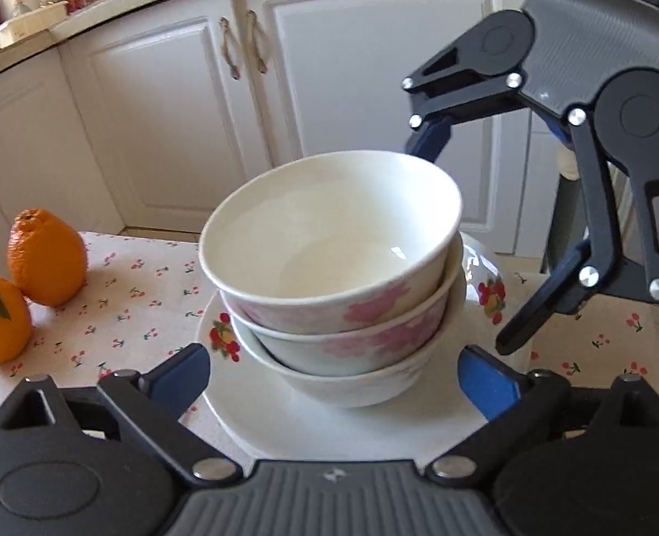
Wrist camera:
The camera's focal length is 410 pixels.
Can you tell how far the surface at (138, 47) is from the camera in cm? Just the number. -> 81.3
How far into the scene is the surface at (213, 380), counting from the camera in cm? Just the number. -> 20.2
Determine the distance from the surface at (213, 380) to the surface at (142, 133). Give it in cm. Just the number. -> 101.0
